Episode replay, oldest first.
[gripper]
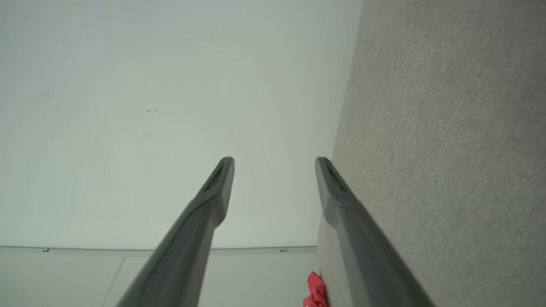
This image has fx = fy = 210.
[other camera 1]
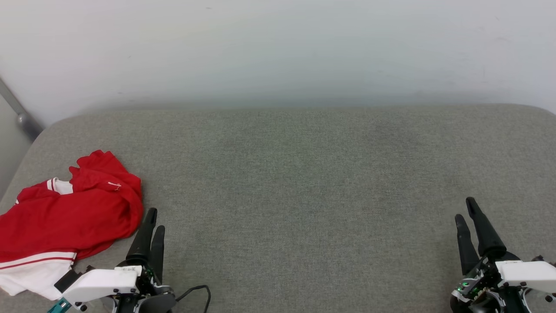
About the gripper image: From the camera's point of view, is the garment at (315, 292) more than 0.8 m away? nope
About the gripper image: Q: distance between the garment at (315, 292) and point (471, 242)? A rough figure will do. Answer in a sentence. My estimate is 0.46 m.
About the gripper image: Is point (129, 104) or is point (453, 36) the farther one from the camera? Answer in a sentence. Point (129, 104), it's more distant.
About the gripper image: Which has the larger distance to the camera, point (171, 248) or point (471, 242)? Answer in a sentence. Point (471, 242) is further.
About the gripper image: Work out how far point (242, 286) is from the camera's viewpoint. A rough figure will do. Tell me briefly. Roughly 0.91 m from the viewpoint.
